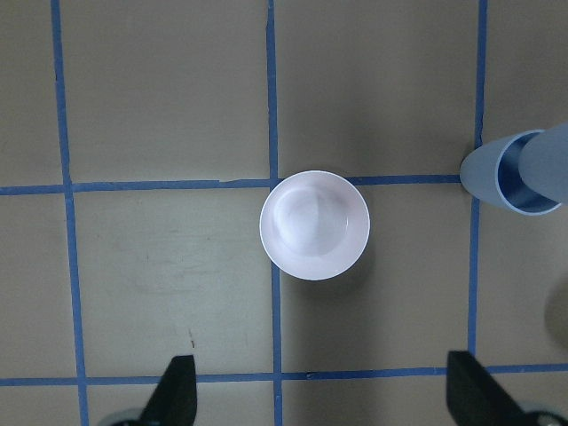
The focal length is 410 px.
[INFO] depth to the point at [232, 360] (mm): 504
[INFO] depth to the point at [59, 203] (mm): 481
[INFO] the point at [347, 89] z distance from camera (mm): 471
